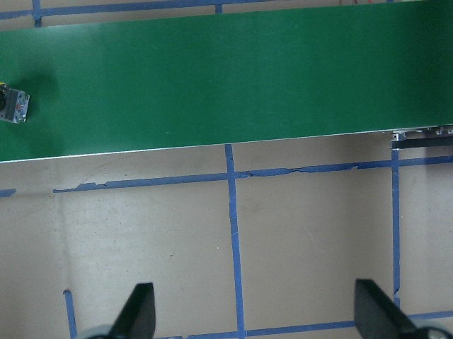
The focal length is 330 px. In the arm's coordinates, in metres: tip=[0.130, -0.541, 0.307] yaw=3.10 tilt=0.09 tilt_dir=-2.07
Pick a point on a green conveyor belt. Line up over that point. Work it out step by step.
Green conveyor belt: at (279, 74)
Going straight down, the gripper lands at: (229, 202)
Offset right in the picture ≈ 0.059 m
Offset up in the picture ≈ 0.161 m
Picture right, in the arm's axes = (cos(yaw), sin(yaw)) = (cos(3.10), sin(3.10)) = (-0.999, 0.042)
Picture up, in the arm's axes = (-sin(yaw), cos(yaw)) = (-0.042, -0.999)
Move = offset right * picture right + offset up * picture up = 0.059 * (-0.999, 0.042) + 0.161 * (-0.042, -0.999) = (-0.066, -0.158) m
New position = tip + move = (0.130, -0.541) + (-0.066, -0.158) = (0.064, -0.699) m
Distance to move = sqrt((-0.066)^2 + (-0.158)^2) = 0.171 m
Lined up before the move (within 0.02 m)? 0.171 >= 0.02, so no
